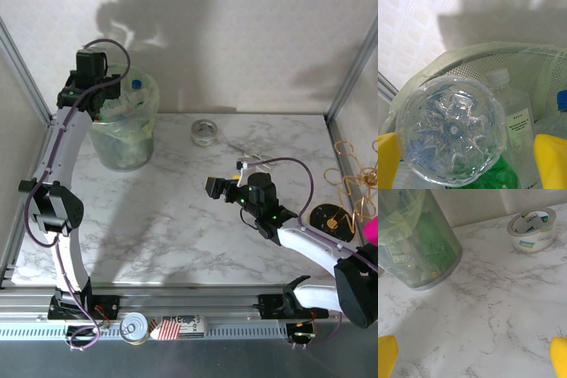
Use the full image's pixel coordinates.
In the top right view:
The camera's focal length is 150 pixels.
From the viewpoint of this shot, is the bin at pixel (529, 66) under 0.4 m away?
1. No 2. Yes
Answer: 2.
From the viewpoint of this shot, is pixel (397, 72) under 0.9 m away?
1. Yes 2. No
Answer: 1.
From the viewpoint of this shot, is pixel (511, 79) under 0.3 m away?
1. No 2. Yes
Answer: 2.
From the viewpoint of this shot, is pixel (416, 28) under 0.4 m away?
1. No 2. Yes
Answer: 2.
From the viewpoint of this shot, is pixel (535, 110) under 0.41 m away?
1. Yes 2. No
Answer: 1.
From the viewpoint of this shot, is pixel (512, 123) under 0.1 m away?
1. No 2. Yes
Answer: 1.
